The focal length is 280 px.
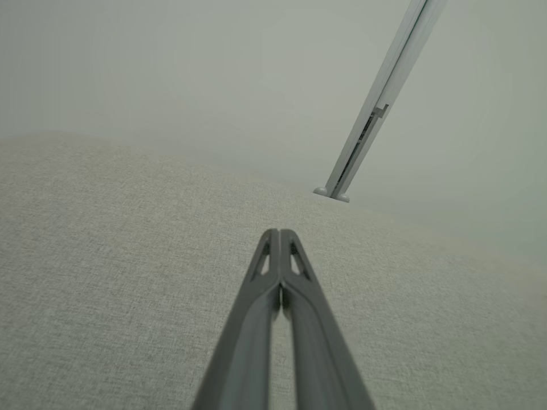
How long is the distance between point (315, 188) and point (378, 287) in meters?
0.554

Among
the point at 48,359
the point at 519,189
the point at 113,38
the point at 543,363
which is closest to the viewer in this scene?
the point at 48,359

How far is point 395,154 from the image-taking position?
76.4 cm

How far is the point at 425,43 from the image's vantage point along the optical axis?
2.063ft

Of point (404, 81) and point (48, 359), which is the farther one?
point (404, 81)

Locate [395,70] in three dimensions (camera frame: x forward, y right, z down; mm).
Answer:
(663, 291, -324)

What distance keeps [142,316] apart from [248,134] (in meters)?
0.617

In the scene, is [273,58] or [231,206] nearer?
[231,206]

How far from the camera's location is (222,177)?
0.415m

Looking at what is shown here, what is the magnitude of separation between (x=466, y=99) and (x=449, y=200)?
0.979 feet

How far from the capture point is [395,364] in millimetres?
211

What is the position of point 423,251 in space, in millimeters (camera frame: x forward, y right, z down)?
(386, 214, 67)

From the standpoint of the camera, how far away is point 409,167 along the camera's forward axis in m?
0.784

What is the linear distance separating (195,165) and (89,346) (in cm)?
30.4

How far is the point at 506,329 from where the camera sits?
286mm

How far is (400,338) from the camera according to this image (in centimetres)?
23.4

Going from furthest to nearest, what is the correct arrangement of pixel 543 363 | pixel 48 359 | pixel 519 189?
pixel 519 189, pixel 543 363, pixel 48 359

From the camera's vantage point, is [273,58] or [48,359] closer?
[48,359]

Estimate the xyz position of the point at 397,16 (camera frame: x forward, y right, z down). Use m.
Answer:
(0.607, 0.272, -0.416)

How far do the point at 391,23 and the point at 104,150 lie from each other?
0.632m

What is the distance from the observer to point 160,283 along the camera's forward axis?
0.702ft

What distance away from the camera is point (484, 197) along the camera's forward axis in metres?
0.827

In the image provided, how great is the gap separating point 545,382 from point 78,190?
497 mm
